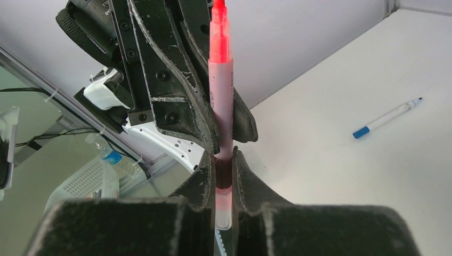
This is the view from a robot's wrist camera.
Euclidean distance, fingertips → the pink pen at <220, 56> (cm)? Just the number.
7.1

